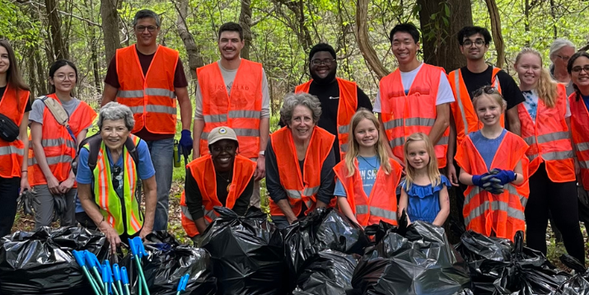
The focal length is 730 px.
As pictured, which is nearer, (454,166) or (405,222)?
(405,222)

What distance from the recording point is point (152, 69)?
4.97 meters

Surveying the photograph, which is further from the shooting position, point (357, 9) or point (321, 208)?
point (357, 9)

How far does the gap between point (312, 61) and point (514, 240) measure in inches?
72.6

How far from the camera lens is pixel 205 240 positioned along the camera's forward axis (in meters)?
3.80

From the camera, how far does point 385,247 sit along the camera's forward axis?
328 cm

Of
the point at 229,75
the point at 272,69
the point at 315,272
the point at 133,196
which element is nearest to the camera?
the point at 315,272

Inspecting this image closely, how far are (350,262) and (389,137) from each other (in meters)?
1.35

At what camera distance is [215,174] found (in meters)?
4.32

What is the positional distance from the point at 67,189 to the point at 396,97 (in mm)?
2245

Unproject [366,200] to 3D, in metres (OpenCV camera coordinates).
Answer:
(0.42, 0.30, 4.17)

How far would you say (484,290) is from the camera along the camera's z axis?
3.36m

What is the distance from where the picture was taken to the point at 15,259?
3.26 meters

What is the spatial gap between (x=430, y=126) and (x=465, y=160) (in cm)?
36

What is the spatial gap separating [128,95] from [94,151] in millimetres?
1007

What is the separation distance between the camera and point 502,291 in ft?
10.2

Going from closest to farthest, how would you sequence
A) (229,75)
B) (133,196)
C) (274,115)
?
1. (133,196)
2. (229,75)
3. (274,115)

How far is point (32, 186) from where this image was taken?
16.1 ft

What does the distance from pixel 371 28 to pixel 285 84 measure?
458 cm

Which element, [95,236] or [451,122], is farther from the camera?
[451,122]

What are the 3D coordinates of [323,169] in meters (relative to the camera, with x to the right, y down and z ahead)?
(0.17, 0.13, 4.31)

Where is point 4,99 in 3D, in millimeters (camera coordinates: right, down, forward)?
(-1838, -305, 4623)

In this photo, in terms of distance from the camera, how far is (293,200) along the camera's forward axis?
4437mm
